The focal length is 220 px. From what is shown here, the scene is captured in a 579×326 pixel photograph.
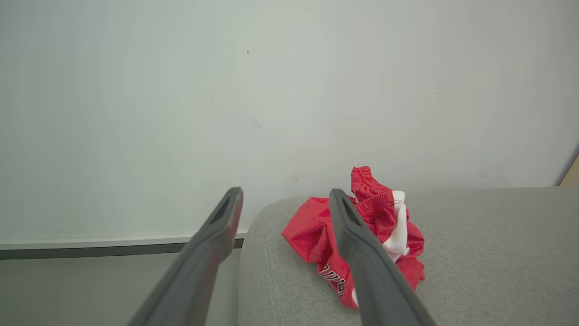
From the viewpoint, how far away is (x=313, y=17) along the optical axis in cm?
48.8

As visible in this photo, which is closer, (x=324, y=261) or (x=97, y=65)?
(x=324, y=261)

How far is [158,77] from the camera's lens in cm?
48.5

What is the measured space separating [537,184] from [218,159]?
132.0cm

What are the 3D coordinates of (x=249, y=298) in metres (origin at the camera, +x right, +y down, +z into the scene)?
(-0.054, 0.159, 0.297)

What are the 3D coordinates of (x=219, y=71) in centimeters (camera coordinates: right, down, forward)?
(-16.3, -25.1, 50.5)

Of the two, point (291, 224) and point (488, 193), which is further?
point (488, 193)

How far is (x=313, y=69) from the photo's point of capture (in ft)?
1.772

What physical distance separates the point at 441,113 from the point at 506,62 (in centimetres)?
23.3

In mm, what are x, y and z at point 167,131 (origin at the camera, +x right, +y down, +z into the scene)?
(-302, -123, 541)

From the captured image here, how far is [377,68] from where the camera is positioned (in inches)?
22.21

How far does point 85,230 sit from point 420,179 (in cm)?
106.5

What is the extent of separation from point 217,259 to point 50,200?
773mm

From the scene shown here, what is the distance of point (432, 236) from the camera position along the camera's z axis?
1.031 ft

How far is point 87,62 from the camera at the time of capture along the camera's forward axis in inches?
17.52

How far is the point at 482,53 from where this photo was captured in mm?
586

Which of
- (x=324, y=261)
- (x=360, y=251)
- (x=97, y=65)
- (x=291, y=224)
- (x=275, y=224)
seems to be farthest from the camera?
(x=97, y=65)

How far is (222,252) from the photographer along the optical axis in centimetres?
8.4

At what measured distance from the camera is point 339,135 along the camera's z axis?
0.635 metres

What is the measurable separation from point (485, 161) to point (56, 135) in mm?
1291

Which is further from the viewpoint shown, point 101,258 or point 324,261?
point 101,258

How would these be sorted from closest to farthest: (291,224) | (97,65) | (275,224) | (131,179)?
(291,224)
(275,224)
(97,65)
(131,179)

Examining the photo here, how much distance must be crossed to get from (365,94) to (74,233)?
910 millimetres
